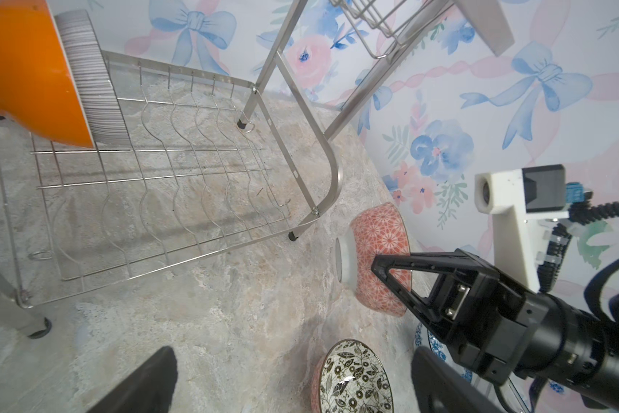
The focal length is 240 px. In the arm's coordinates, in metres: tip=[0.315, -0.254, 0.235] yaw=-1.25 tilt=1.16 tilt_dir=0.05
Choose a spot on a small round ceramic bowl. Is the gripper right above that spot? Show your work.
Small round ceramic bowl: pixel (380, 236)
Spot straight below the gripper: (180, 389)
Offset right in the image ≈ 0.119 m
Offset up in the image ≈ 0.107 m
Image right, in the arm's axes = (cos(yaw), sin(yaw)) = (cos(-1.25), sin(-1.25)) = (0.315, -0.949)
Image up, in the arm's axes = (-sin(yaw), cos(yaw)) = (0.949, 0.315)
Move = offset right × image right + offset up × image up = 0.119 × (0.315, -0.949) + 0.107 × (0.949, 0.315) = (0.139, -0.079) m
New position = tip + move = (0.315, -0.254) + (0.139, -0.079) = (0.454, -0.333) m
Distance to move = √(0.139² + (-0.079)²) = 0.160 m
Lined up (within 0.02 m)? 0.160 ≥ 0.02, so no
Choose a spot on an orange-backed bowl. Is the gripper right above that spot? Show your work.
Orange-backed bowl: pixel (24, 69)
Spot straight below the gripper: (180, 389)
Offset right in the image ≈ -0.178 m
Offset up in the image ≈ 0.176 m
Image right, in the arm's axes = (cos(yaw), sin(yaw)) = (cos(-1.25), sin(-1.25)) = (0.315, -0.949)
Image up, in the arm's axes = (-sin(yaw), cos(yaw)) = (0.949, 0.315)
Move = offset right × image right + offset up × image up = -0.178 × (0.315, -0.949) + 0.176 × (0.949, 0.315) = (0.111, 0.224) m
New position = tip + move = (0.315, -0.254) + (0.111, 0.224) = (0.426, -0.030) m
Distance to move = √(0.111² + 0.224²) = 0.250 m
Lined up (within 0.02 m)? 0.250 ≥ 0.02, so no
